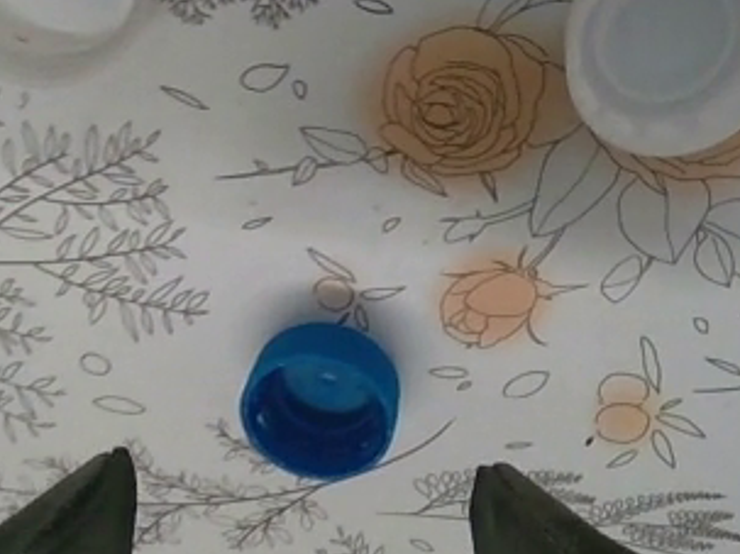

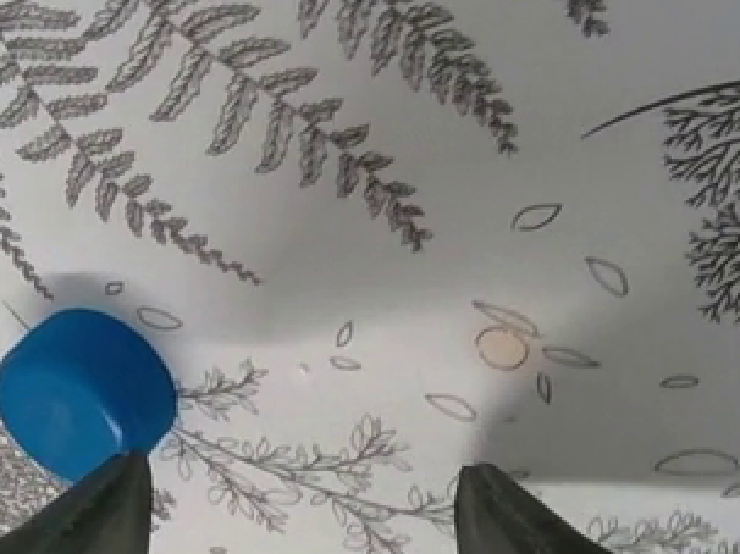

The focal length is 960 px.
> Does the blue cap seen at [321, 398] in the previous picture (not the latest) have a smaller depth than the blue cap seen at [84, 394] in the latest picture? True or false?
False
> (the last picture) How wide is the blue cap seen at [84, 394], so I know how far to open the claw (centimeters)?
2.9 centimetres
